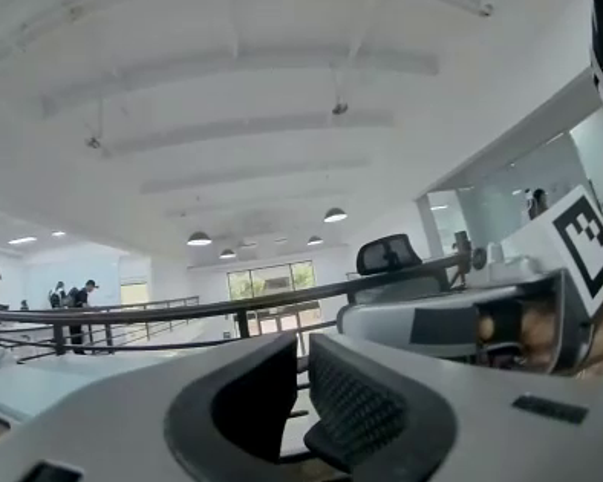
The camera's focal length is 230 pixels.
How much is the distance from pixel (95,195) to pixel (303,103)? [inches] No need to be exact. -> 162 in
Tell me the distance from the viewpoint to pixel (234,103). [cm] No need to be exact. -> 306 cm
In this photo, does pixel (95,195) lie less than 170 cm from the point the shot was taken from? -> no
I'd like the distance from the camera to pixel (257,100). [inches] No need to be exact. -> 122 in
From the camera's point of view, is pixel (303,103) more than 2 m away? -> yes
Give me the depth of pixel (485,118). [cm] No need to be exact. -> 222 cm
